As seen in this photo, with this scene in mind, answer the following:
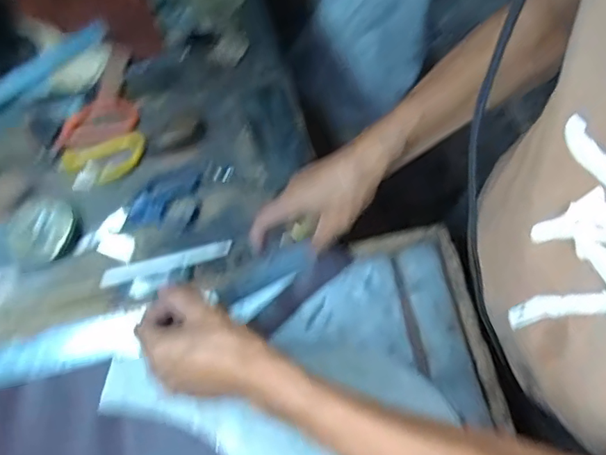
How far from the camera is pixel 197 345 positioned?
1.312ft

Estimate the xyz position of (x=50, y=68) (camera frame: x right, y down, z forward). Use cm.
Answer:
(-32.9, -20.7, 68.3)

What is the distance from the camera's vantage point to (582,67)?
321mm

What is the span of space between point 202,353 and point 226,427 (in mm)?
135

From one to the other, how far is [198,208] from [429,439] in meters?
0.373

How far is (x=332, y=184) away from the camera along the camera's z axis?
0.487 meters

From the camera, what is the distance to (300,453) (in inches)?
19.36

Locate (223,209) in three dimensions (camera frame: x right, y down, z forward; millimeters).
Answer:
(-93, -21, 613)

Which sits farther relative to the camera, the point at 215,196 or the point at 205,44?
the point at 205,44

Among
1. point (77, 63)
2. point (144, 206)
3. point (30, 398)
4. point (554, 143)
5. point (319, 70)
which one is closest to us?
point (554, 143)

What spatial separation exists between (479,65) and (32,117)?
54.7 centimetres

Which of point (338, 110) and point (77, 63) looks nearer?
point (77, 63)

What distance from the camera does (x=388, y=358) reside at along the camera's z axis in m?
0.518

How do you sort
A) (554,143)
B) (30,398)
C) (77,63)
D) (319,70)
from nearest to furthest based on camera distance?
(554,143) < (30,398) < (77,63) < (319,70)

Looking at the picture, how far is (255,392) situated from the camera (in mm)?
385

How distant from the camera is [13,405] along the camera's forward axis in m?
0.511

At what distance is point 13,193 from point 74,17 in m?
0.380

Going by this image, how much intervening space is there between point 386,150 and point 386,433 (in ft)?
0.804

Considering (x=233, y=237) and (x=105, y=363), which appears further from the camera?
(x=233, y=237)

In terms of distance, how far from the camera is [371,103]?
3.892 ft

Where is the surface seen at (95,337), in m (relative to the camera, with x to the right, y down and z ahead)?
(-0.212, 0.112, 0.535)

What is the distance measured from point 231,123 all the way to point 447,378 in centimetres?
38.8

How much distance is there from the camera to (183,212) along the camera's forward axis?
0.610 meters
